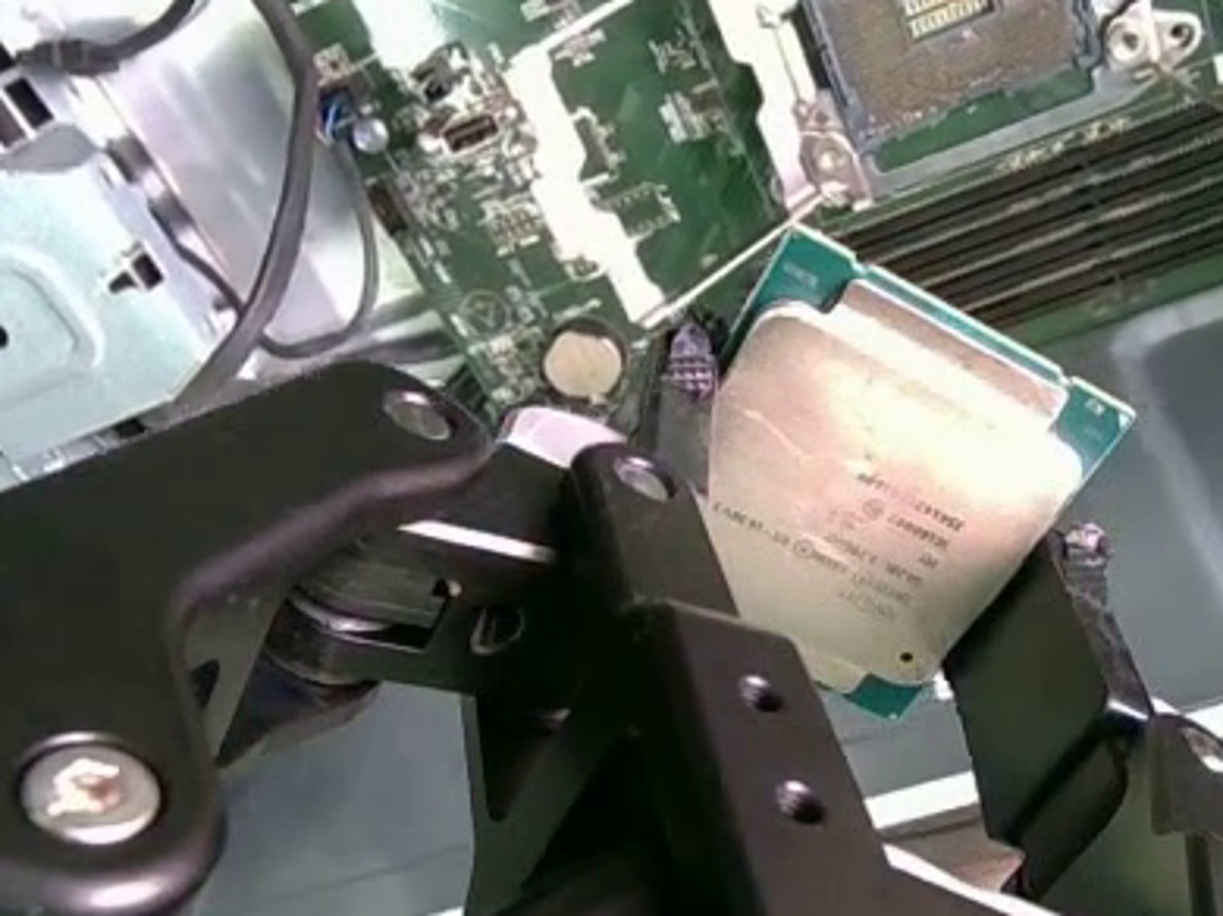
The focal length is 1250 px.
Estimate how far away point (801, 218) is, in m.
0.304
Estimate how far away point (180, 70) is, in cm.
29.9
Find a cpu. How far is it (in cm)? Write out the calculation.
Position in the image: (898, 509)
Edges: (716, 396), (1018, 570)
Apparent size = √((1018 - 716)² + (570 - 396)²) = 349 px
True size ≈ 4.3 cm
Distance = focal length · true size / apparent size = 1250 · 4.3 / 349 = 15.4 cm
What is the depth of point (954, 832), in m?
0.210
